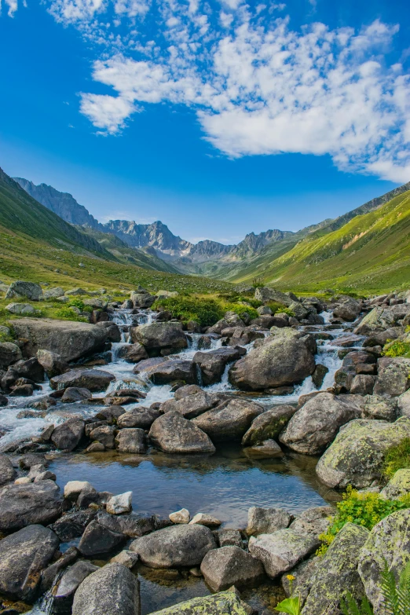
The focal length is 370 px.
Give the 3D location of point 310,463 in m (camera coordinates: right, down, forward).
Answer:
(5.57, 8.20, 19.44)

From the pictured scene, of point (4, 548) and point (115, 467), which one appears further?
point (115, 467)

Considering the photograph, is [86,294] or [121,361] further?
[86,294]

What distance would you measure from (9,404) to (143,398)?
389 inches

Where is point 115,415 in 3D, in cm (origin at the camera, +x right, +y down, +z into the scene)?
(-612, 737, 2506)

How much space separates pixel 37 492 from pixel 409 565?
1407cm

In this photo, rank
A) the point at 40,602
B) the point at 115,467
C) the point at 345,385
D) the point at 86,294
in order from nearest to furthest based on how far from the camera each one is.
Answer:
the point at 40,602 < the point at 115,467 < the point at 345,385 < the point at 86,294

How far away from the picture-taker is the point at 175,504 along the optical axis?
50.6ft

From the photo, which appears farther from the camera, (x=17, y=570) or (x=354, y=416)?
(x=354, y=416)

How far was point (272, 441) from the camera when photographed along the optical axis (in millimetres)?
21297

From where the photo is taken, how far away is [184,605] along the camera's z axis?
8195 mm

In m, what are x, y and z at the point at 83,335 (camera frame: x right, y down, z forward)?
(-12.38, 2.88, 37.59)

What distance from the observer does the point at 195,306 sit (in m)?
55.9

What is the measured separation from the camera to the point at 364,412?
20938 mm

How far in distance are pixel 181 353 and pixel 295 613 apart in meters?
34.3

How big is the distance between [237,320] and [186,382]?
20446 millimetres

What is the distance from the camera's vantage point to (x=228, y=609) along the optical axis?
788cm

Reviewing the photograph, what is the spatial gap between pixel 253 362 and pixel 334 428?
1224cm

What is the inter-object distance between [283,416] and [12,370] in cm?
2357

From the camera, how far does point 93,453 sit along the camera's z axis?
68.1ft

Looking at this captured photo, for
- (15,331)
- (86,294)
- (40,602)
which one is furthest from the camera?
(86,294)

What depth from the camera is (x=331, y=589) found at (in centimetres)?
799

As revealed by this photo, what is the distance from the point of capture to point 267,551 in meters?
11.0
